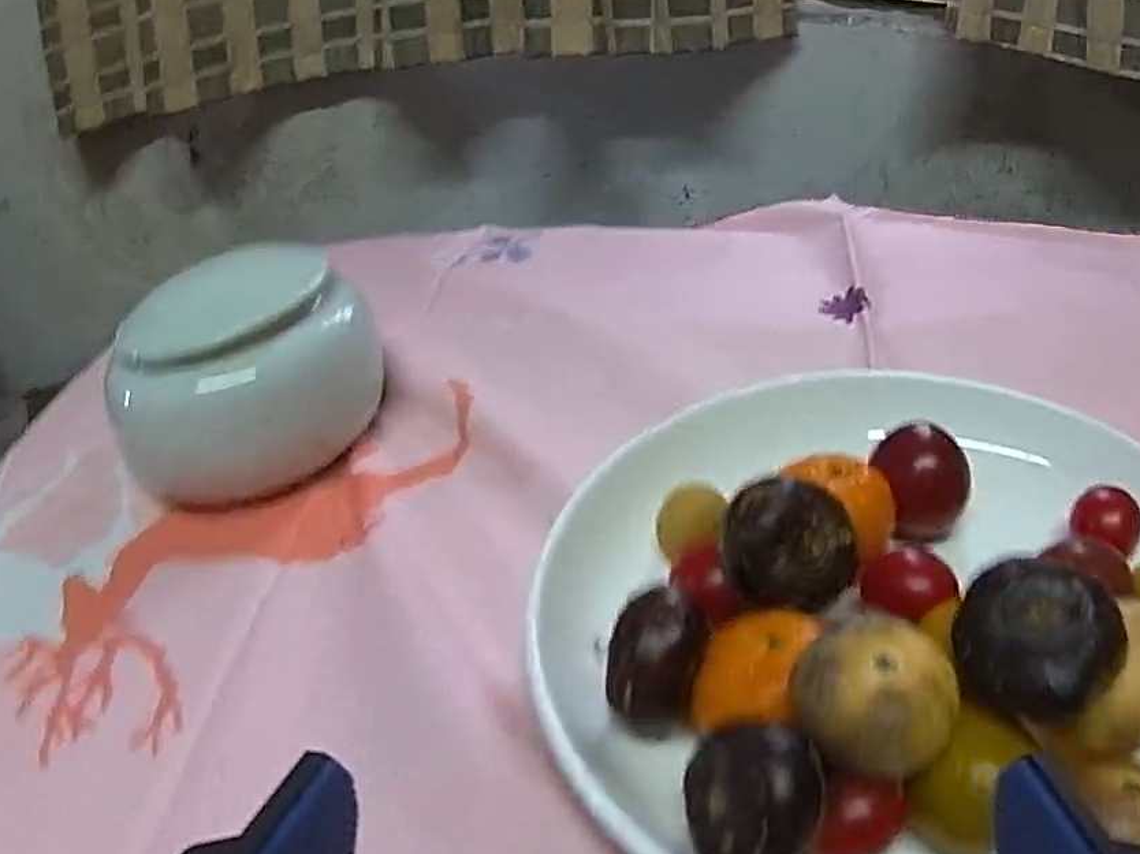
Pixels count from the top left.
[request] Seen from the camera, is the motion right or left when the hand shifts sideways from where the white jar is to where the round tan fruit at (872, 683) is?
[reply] Right.
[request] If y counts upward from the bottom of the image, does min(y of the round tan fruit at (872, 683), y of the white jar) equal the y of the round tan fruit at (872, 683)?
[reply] Yes.
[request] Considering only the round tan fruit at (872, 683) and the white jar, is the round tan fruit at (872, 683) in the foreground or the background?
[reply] The foreground.
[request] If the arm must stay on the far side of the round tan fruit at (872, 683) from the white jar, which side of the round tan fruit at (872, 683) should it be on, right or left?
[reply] Right.
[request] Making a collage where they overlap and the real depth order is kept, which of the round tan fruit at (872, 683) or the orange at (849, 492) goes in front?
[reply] The round tan fruit.
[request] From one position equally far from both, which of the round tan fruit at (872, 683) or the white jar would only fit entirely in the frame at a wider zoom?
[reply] The white jar.
